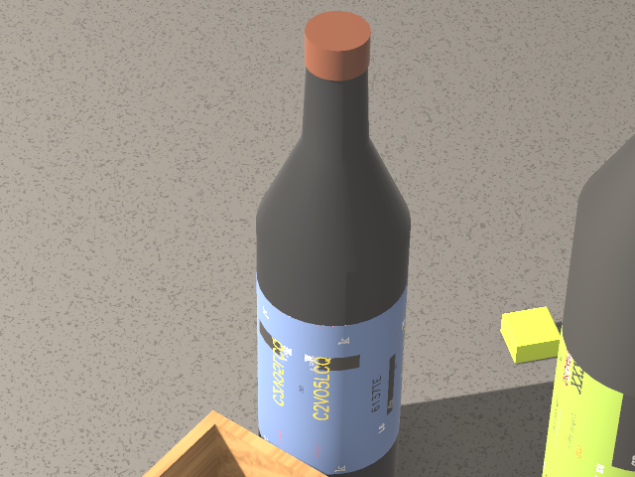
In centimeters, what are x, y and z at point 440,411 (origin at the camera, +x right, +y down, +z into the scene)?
(6.9, 9.8, 116.9)

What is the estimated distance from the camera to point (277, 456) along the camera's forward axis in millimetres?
1078

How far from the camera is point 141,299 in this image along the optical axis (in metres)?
1.233

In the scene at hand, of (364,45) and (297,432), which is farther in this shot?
(297,432)

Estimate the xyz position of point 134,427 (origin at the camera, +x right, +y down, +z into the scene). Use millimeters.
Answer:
(-103, 106, 1158)

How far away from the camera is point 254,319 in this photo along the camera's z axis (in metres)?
1.222

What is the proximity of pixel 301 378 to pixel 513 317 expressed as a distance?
0.208 metres

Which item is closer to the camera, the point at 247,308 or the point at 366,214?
the point at 366,214

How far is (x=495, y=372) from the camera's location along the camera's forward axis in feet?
3.913

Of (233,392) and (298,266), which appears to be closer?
(298,266)

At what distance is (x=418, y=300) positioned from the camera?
1235 millimetres

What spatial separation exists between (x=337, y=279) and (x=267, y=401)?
0.371 feet

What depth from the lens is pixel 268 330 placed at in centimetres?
103.4

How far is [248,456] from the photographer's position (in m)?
1.091

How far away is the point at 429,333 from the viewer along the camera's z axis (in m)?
1.215

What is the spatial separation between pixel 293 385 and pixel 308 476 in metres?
0.055

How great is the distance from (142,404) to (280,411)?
0.134m

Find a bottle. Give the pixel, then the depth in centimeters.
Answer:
(333,273), 98.3 centimeters
